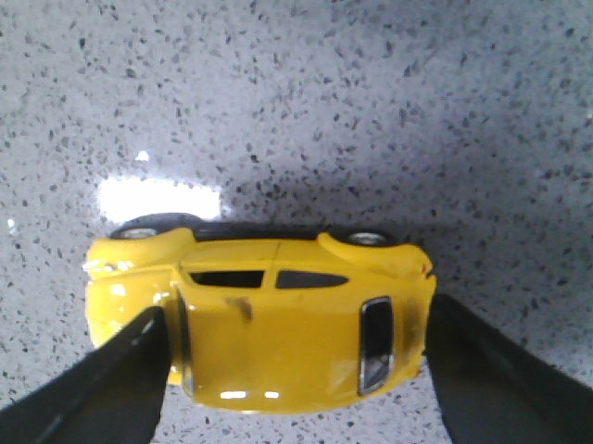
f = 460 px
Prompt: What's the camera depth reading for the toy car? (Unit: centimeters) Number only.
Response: 11.1

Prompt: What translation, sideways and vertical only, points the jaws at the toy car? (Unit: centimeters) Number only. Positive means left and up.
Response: [0.4, 0.7]

